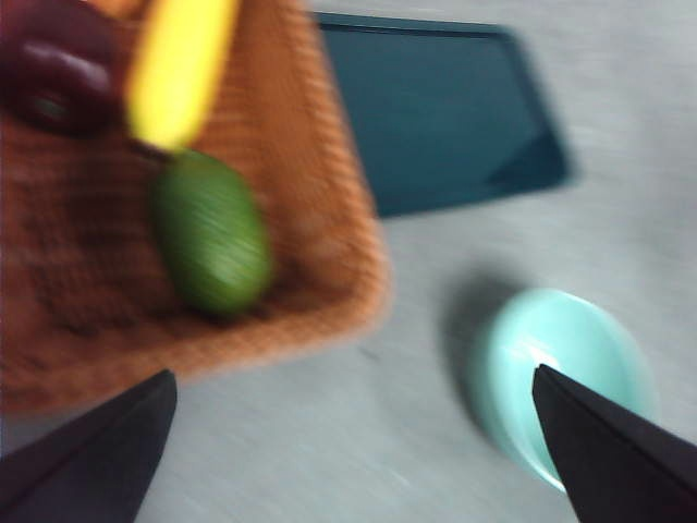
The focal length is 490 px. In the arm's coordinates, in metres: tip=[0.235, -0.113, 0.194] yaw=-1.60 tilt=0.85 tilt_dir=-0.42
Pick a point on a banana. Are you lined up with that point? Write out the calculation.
Banana: pixel (176, 69)
Where the gripper would land if it went straight down: (231, 434)
Error right in the image ~ -0.058 m
Error up in the image ~ 0.181 m
Image right, in the arm's axes = (cos(yaw), sin(yaw)) = (cos(-1.60), sin(-1.60)) = (-0.029, -1.000)
Image up, in the arm's axes = (-sin(yaw), cos(yaw)) = (1.000, -0.029)
Move = error right * image right + error up * image up = -0.058 * (-0.029, -1.000) + 0.181 * (1.000, -0.029) = (0.183, 0.053) m
Goal = tip + move = (0.235, -0.113) + (0.183, 0.053) = (0.418, -0.060) m
Length of the move = sqrt(0.183**2 + 0.053**2) = 0.191 m
Lined up (within 0.02 m)? 0.191 >= 0.02, so no
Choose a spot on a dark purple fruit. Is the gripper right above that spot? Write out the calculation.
Dark purple fruit: pixel (57, 69)
Where the gripper would land if it went straight down: (231, 434)
Error right in the image ~ -0.108 m
Error up in the image ~ 0.151 m
Image right, in the arm's axes = (cos(yaw), sin(yaw)) = (cos(-1.60), sin(-1.60)) = (-0.029, -1.000)
Image up, in the arm's axes = (-sin(yaw), cos(yaw)) = (1.000, -0.029)
Move = error right * image right + error up * image up = -0.108 * (-0.029, -1.000) + 0.151 * (1.000, -0.029) = (0.154, 0.104) m
Goal = tip + move = (0.235, -0.113) + (0.154, 0.104) = (0.389, -0.009) m
Length of the move = sqrt(0.154**2 + 0.104**2) = 0.186 m
Lined up (within 0.02 m)? 0.186 >= 0.02, so no
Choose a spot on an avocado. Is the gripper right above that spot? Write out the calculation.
Avocado: pixel (210, 233)
Where the gripper would land if it went straight down: (231, 434)
Error right in the image ~ -0.031 m
Error up in the image ~ 0.087 m
Image right, in the arm's axes = (cos(yaw), sin(yaw)) = (cos(-1.60), sin(-1.60)) = (-0.029, -1.000)
Image up, in the arm's axes = (-sin(yaw), cos(yaw)) = (1.000, -0.029)
Move = error right * image right + error up * image up = -0.031 * (-0.029, -1.000) + 0.087 * (1.000, -0.029) = (0.088, 0.028) m
Goal = tip + move = (0.235, -0.113) + (0.088, 0.028) = (0.323, -0.085) m
Length of the move = sqrt(0.088**2 + 0.028**2) = 0.092 m
Lined up (within 0.02 m)? 0.092 >= 0.02, so no
